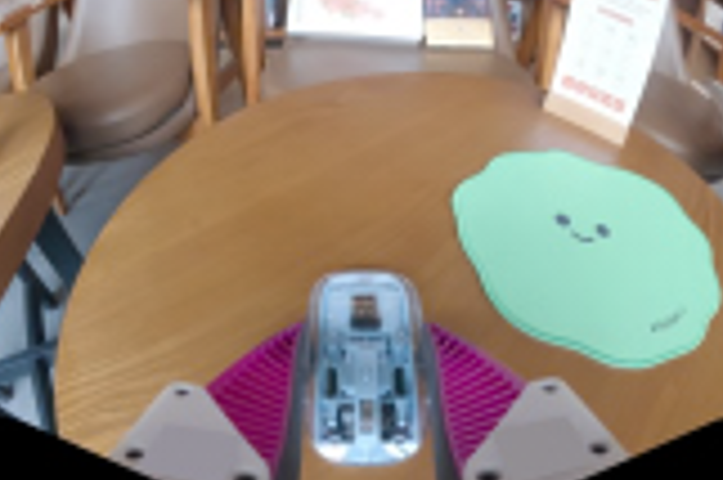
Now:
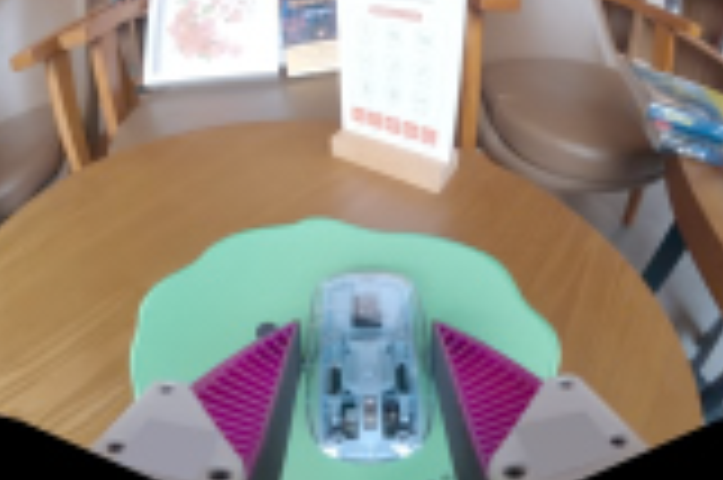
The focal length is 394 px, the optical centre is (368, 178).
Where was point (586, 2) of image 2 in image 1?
[668, 23]
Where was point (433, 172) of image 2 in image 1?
[619, 132]
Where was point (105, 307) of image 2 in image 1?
[407, 200]
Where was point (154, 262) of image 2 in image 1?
[440, 167]
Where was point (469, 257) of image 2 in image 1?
[653, 188]
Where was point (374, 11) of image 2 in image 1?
[600, 10]
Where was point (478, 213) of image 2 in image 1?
[647, 163]
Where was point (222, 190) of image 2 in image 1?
[469, 121]
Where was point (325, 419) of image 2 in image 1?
moved
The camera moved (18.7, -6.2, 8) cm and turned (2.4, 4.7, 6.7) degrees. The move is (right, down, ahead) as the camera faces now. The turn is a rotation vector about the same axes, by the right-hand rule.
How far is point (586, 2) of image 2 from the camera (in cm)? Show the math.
Same point in image 1: (668, 23)
Lens distortion: too large to triangulate
Estimated depth ≈ 88.1 cm
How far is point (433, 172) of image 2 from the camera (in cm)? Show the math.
Same point in image 1: (619, 132)
Lens distortion: too large to triangulate
Estimated depth ≈ 31.6 cm
